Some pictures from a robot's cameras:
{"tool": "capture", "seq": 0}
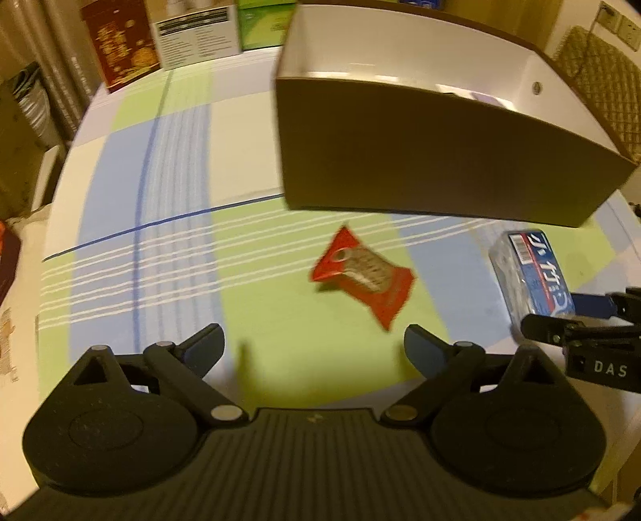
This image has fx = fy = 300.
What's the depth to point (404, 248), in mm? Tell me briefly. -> From the lens, point (404, 248) is about 232 mm away.
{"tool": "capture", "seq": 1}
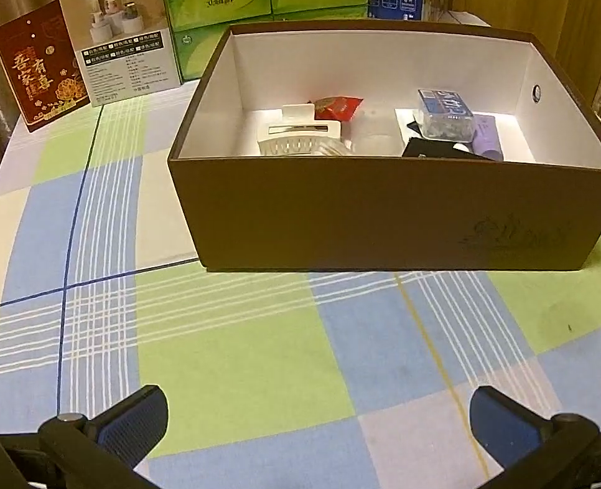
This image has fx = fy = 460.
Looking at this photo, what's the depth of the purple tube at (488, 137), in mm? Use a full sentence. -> The picture puts the purple tube at (488, 137) at a depth of 452 mm.
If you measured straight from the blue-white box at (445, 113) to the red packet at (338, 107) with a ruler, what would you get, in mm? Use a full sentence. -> Between the blue-white box at (445, 113) and the red packet at (338, 107), the distance is 114 mm.
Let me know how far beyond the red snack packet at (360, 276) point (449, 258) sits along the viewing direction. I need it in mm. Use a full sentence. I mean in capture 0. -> From the viewpoint, point (449, 258) is farther than the red snack packet at (360, 276) by approximately 40 mm.
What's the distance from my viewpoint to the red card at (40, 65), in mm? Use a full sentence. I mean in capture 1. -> In camera coordinates, the red card at (40, 65) has a depth of 512 mm.
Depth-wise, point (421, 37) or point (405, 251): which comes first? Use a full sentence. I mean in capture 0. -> For point (421, 37) versus point (405, 251), closer to the camera is point (405, 251).
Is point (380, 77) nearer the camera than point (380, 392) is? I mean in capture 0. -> no
